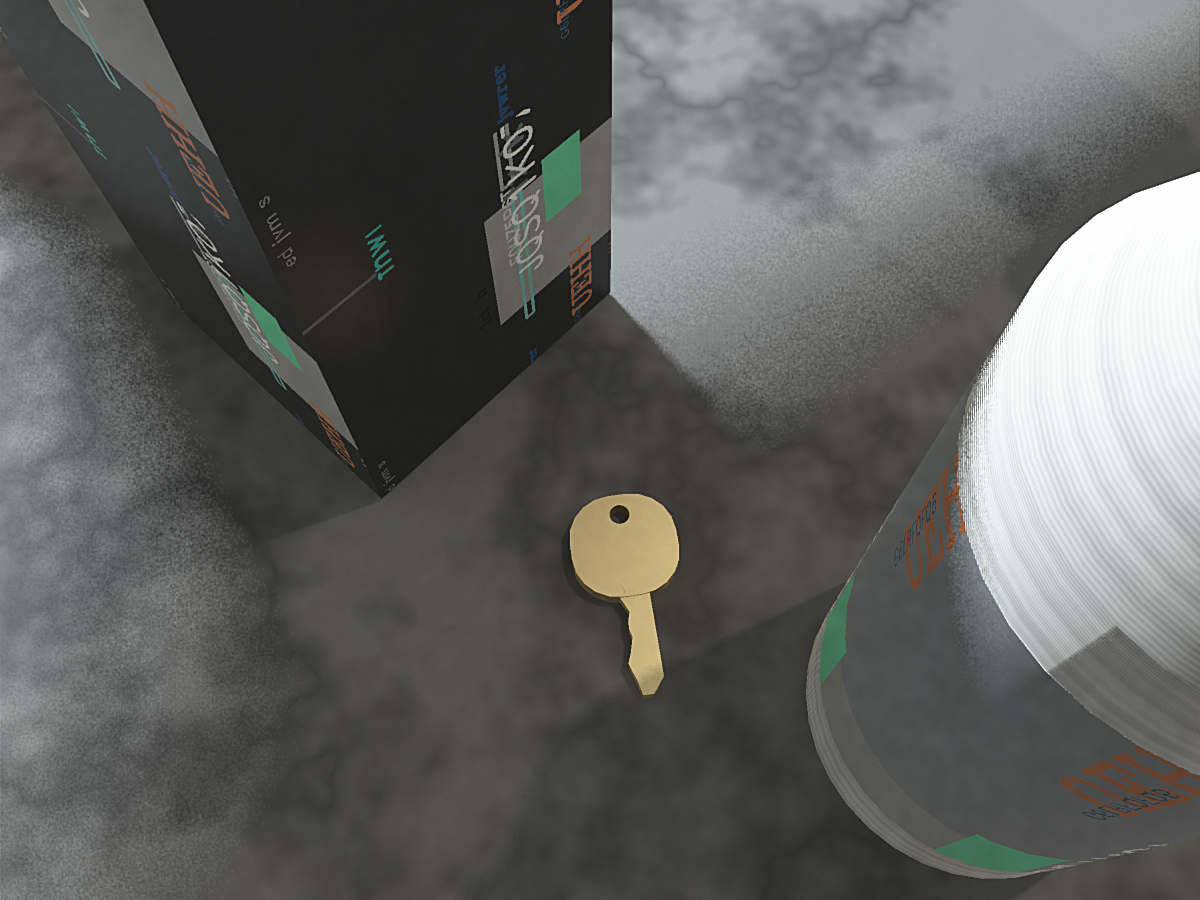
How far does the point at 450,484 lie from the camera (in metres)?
0.224

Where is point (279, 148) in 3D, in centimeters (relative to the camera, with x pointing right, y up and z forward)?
(-4.0, 3.7, 13.5)

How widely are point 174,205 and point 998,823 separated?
0.488 ft

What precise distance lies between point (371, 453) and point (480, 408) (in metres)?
0.032

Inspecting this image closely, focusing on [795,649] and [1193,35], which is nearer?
[795,649]

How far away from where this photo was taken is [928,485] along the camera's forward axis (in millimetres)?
129

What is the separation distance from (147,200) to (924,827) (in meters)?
0.160

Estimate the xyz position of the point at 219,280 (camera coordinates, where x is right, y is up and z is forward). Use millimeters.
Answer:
(-64, 28, 183)

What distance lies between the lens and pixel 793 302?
24.2 cm

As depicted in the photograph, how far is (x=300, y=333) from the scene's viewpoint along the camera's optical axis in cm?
16.5

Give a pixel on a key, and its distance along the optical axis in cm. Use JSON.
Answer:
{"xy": [628, 569], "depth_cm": 21.2}

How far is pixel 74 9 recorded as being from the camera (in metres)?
0.129

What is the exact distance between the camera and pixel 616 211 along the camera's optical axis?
0.253 meters

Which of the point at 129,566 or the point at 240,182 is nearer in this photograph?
the point at 240,182

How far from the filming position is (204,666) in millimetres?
208

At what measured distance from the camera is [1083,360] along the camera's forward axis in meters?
0.095

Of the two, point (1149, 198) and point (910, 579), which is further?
point (910, 579)

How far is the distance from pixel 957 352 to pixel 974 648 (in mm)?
130
